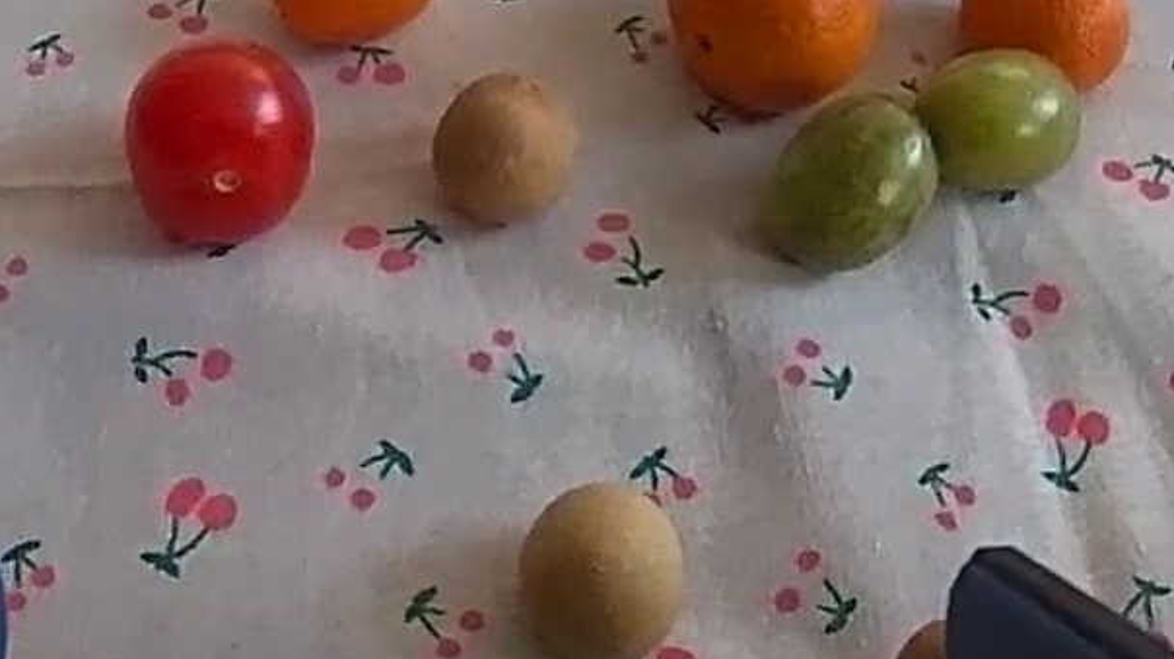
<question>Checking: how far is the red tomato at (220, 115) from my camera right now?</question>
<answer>Roughly 25.0 cm.</answer>
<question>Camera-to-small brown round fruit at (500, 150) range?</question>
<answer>Roughly 26.1 cm.</answer>
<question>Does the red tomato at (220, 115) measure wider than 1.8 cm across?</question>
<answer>Yes.</answer>
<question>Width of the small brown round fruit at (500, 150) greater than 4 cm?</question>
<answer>No.</answer>
